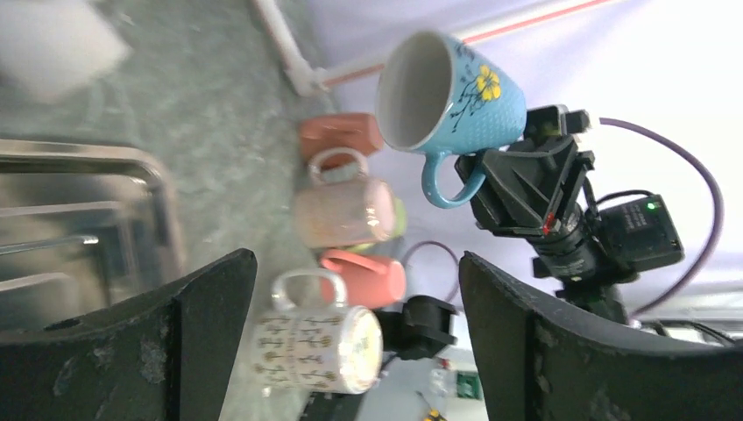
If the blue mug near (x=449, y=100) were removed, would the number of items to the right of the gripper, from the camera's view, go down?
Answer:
yes
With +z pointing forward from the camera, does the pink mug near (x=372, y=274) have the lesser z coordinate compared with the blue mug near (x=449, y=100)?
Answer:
no
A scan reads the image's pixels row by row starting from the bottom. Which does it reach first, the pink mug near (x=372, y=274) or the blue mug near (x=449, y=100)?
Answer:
the pink mug
